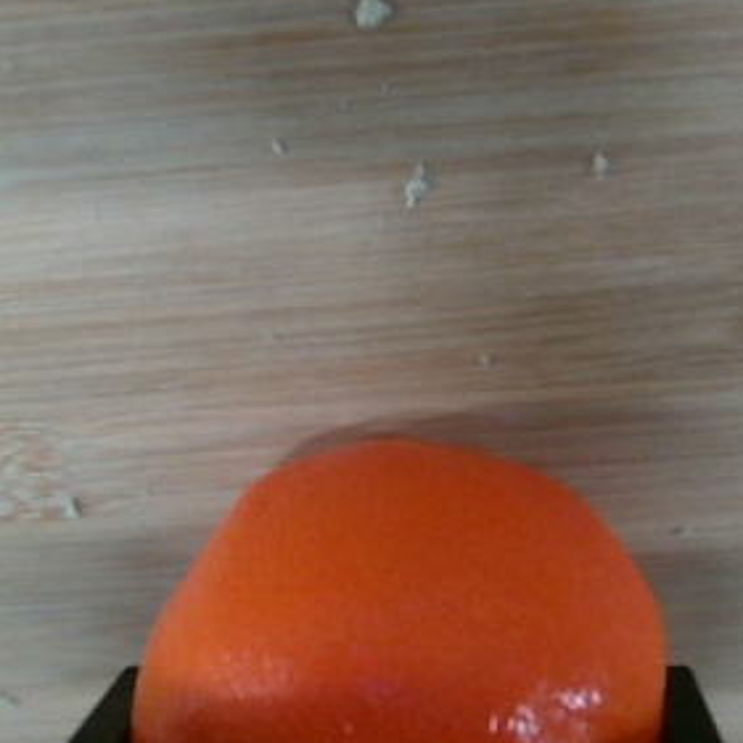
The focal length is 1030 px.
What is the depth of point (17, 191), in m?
0.14
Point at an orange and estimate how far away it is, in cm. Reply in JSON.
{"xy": [400, 691], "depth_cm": 11.7}
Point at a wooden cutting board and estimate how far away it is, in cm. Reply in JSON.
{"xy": [25, 226], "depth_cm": 14.6}
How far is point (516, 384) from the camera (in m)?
0.16
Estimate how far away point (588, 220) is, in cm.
14.6
